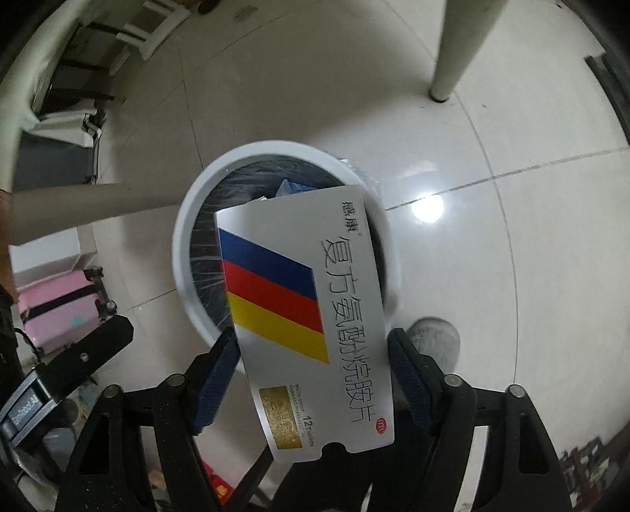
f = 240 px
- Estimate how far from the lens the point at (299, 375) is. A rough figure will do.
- 11cm
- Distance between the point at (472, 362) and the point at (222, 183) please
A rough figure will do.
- 54cm
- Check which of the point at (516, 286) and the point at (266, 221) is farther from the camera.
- the point at (516, 286)
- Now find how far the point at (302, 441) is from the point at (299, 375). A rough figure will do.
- 4cm
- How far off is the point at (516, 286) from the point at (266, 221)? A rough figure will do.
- 48cm
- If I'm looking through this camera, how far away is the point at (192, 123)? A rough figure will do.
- 47cm
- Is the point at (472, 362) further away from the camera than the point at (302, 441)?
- yes
